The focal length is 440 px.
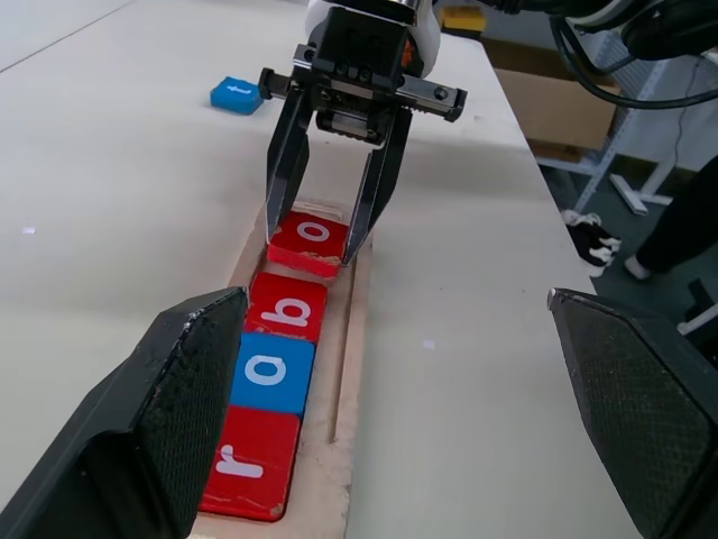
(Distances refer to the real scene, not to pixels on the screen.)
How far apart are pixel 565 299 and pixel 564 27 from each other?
27.5cm

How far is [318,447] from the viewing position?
0.494 feet

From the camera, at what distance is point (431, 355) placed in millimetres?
191

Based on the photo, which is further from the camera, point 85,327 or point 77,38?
point 77,38

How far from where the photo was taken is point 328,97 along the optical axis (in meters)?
0.204

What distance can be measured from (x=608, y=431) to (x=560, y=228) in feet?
0.755

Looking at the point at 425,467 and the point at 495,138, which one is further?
the point at 495,138

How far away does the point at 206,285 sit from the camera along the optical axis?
192 millimetres

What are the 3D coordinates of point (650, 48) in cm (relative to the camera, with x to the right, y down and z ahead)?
(18.3, -14.0, 27.2)

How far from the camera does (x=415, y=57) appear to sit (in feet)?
0.684

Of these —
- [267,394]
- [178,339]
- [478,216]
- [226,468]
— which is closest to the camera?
[178,339]

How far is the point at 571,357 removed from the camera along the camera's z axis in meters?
0.090

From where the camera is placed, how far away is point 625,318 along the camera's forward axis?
0.248 feet

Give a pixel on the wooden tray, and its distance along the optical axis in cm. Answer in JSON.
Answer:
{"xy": [349, 338], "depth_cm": 18.5}

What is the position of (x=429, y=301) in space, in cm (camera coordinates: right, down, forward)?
(3.4, 1.4, 21.4)

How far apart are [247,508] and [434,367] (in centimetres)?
9.1

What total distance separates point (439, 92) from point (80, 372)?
0.587ft

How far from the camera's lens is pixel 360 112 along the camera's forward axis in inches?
8.22
